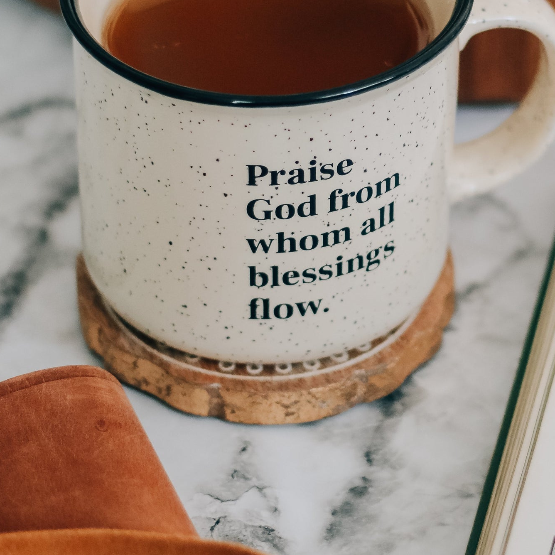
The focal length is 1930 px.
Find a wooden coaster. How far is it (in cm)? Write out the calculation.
Position in the image: (262, 379)
Opposite edges: (92, 349), (433, 355)
Size in the image = √((433 − 92)² + (355 − 349)²) = 341 px
Actual size ≈ 8.1 cm
Distance = focal length × actual size ÷ size in the image = 1930 × 8.1 ÷ 341 = 45.8 cm
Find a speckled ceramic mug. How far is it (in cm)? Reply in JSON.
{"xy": [287, 163], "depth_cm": 41.5}
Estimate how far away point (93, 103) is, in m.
0.430
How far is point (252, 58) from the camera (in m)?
0.443
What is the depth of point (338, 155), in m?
0.418
